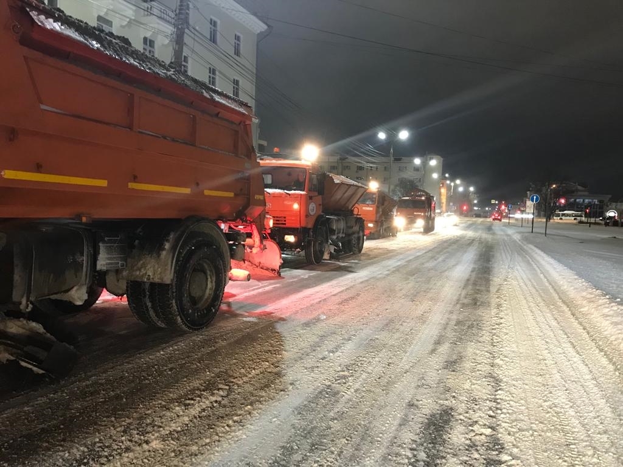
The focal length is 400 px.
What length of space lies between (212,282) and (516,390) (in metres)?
3.74

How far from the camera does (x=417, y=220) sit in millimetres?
29891

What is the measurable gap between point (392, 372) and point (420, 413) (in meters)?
0.80

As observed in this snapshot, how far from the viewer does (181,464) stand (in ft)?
8.16

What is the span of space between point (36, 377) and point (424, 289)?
6.77 metres

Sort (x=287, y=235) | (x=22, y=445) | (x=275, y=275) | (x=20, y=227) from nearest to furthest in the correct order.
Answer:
(x=22, y=445) < (x=20, y=227) < (x=275, y=275) < (x=287, y=235)

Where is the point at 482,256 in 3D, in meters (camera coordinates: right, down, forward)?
(6.35, 0.85, 14.80)

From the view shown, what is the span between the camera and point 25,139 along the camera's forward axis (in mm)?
2992

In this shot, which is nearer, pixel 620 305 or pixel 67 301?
pixel 67 301

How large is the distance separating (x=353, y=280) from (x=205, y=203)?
484 cm

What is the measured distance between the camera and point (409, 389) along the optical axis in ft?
11.9

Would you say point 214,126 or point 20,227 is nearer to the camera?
point 20,227

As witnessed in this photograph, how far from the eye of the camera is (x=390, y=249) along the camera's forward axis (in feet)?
56.3

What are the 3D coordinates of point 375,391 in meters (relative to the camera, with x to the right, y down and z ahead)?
(0.58, 1.42, 3.56)

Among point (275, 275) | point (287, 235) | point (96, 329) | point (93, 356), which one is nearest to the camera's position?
point (93, 356)

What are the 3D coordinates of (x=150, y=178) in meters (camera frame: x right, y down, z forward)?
(-1.70, -0.58, 4.21)

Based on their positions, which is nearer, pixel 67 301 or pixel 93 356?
pixel 93 356

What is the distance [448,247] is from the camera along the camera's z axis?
18.2 meters

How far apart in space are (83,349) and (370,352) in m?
3.15

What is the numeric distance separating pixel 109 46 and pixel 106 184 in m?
1.30

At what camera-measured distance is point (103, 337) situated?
4.67 meters

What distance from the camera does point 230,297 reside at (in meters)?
7.00

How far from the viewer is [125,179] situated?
12.8ft
